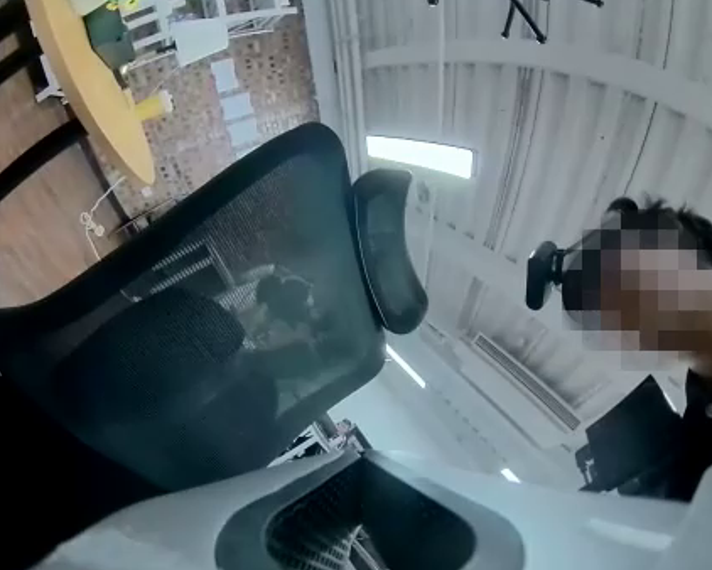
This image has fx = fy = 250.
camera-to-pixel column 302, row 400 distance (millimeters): 433
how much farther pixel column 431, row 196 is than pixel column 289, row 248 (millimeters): 1530
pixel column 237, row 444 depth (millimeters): 345
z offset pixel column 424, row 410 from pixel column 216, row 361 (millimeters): 3158
